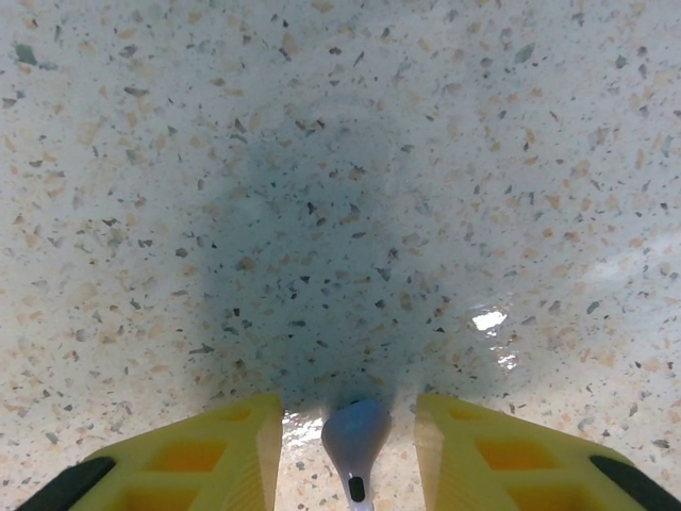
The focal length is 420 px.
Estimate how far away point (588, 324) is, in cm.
9.8
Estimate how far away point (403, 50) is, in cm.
8.3
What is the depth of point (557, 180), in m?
0.090
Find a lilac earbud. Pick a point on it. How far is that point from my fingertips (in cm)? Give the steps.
Where the fingertips would meet: pixel (348, 414), depth ~ 9.3 cm
Lilac earbud: pixel (354, 434), depth ~ 9.0 cm
Ahead = object depth - fingertip depth = 9.0 - 9.3 = -0.3 cm
Right of the fingertips ~ 0.1 cm
Down from the fingertips ~ 0.3 cm
Straight-line distance = sqrt(ahead**2 + right**2 + down**2) = sqrt((-0.3)**2 + 0.1**2 + 0.3**2) = 0.4 cm
